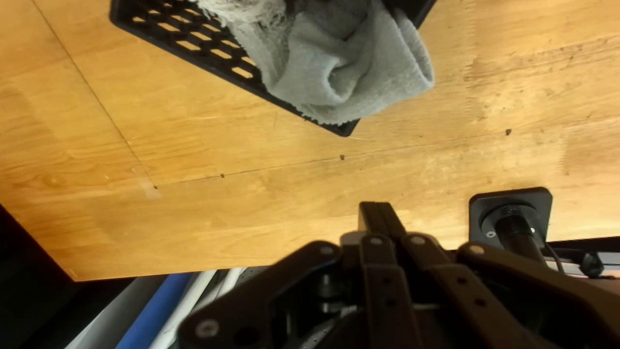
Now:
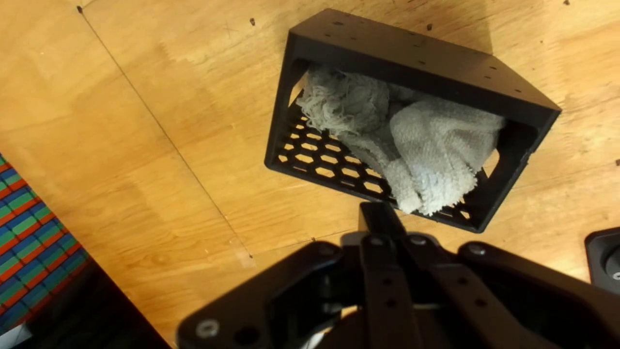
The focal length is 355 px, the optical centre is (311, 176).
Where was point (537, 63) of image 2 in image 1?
[454, 22]
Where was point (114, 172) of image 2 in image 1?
out of view
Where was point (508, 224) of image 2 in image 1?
[408, 180]
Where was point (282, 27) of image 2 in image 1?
out of view
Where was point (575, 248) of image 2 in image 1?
[460, 207]
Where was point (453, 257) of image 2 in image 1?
on the gripper
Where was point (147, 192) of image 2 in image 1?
[35, 103]
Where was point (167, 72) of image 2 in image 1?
out of view
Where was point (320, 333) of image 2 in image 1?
moved
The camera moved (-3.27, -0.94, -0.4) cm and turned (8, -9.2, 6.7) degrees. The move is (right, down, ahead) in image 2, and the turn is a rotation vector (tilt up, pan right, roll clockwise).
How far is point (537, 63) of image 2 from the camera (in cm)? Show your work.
Same point in image 1: (454, 22)
Lens distortion: small
Without the rotation = (454, 22) rotated by (-8, 9.2, -6.7) degrees = (498, 50)
Disparity in x = 498 - 537 = -39 px
Pixels from centre = 498 - 311 = 187 px
Depth = (focal length * move right - pixels from centre * move ahead) / disparity = (355 * (-3.27) - 187 * (-0.4)) / (-39) = (-1160.85 - (-74.8)) / (-39) = -1086.05 / (-39) = 27.8 cm
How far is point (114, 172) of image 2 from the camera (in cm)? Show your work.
Same point in image 1: out of view, so can't triangulate
Depth by eye: about 41.1 cm
